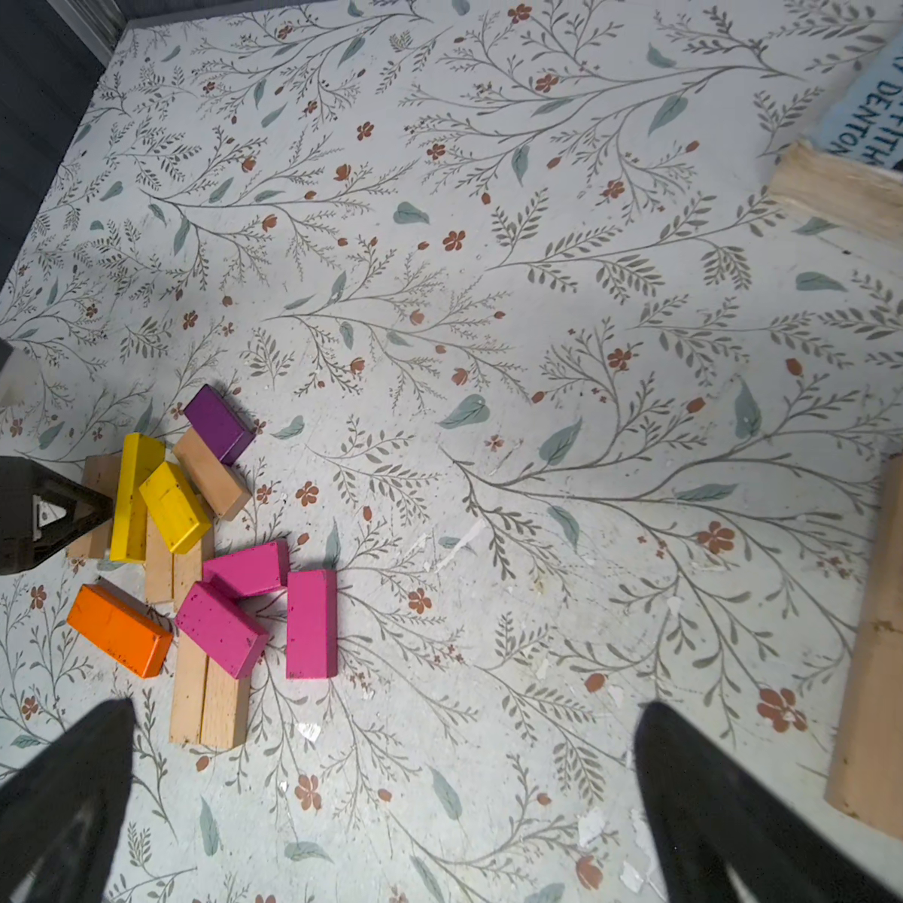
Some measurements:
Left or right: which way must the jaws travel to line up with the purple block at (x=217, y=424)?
left

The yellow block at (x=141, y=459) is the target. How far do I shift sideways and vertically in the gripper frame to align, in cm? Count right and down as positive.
[-19.0, 9.5]

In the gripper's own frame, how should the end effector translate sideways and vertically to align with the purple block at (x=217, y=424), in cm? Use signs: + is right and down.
[-13.1, 7.2]

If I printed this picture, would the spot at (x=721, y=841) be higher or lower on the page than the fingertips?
Lower

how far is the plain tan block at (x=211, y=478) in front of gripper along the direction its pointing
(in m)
0.259

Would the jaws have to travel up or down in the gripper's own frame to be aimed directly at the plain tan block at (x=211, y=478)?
down

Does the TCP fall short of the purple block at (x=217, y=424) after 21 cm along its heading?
Yes

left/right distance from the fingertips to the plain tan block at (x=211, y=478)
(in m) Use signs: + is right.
-0.132

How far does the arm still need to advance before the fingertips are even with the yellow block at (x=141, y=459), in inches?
10.9

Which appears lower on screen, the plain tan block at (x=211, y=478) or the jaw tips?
The jaw tips

